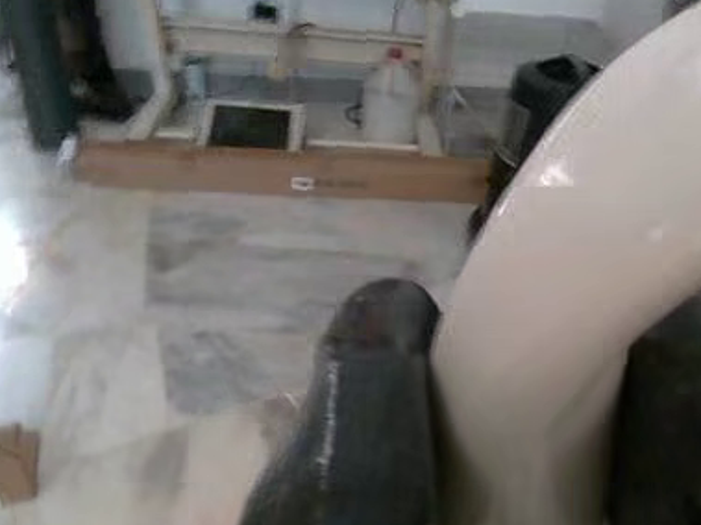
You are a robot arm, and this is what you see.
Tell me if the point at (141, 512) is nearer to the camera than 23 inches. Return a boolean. false
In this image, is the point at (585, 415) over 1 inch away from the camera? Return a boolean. true
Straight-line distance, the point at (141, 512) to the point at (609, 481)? 40.5 inches
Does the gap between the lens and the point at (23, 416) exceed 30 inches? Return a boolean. true
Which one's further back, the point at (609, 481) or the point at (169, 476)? the point at (169, 476)
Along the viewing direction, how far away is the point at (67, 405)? 46.4 inches
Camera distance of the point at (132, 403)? 46.7 inches
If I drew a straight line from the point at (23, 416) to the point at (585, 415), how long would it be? 48.1 inches
